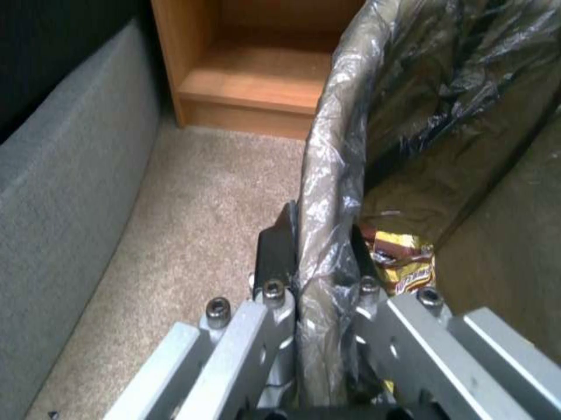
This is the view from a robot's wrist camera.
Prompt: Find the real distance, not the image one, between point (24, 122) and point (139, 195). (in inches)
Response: 8.5 in

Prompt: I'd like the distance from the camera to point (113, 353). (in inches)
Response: 15.1 in

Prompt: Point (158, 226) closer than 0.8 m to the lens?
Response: yes

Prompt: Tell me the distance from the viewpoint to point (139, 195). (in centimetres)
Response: 53.1 cm

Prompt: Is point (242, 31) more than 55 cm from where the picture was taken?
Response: yes

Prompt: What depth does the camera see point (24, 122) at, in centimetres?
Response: 32.4 cm

